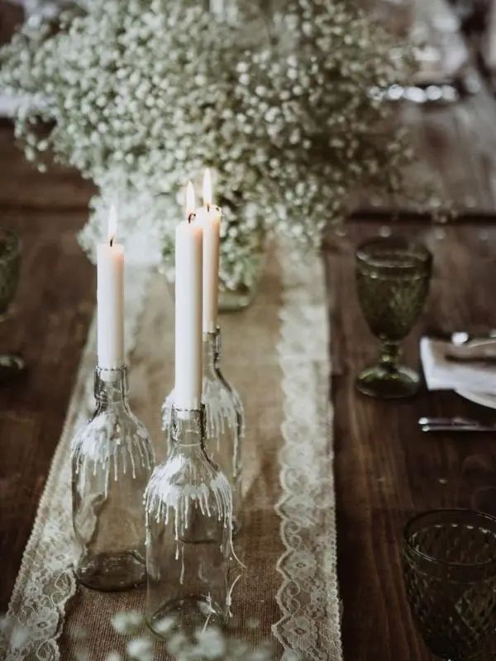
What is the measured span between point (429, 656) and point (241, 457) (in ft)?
1.15

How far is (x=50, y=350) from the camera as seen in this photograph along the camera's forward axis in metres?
1.67

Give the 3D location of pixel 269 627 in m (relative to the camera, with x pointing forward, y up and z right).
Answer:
(1.04, -0.28, 0.02)

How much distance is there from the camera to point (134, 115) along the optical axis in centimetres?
156

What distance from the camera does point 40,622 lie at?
1.04 m

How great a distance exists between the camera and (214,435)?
1244 millimetres

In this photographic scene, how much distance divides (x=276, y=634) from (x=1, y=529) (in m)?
0.35

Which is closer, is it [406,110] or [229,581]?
[229,581]

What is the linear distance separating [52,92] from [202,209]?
1.83ft

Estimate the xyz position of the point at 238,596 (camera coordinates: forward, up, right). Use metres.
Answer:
(1.08, -0.26, -0.01)

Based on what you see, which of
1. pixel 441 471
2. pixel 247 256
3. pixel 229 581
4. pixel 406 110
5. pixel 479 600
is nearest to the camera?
pixel 479 600

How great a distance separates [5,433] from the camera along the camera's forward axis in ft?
4.65

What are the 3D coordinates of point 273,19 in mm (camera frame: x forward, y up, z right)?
(1706, 482, 39)

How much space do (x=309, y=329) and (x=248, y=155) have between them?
0.31 m

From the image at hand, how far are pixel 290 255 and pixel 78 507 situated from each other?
0.98m

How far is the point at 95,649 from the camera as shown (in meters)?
1.00

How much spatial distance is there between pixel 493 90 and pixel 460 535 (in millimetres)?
2726

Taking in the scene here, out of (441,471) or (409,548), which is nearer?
(409,548)

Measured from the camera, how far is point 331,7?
5.32 ft

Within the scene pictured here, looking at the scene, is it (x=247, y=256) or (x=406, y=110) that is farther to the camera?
(x=406, y=110)

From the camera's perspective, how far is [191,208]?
3.21 feet

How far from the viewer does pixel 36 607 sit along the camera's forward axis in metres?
1.06

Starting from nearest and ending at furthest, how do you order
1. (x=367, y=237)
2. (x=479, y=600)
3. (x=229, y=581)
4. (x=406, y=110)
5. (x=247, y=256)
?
(x=479, y=600)
(x=229, y=581)
(x=247, y=256)
(x=367, y=237)
(x=406, y=110)
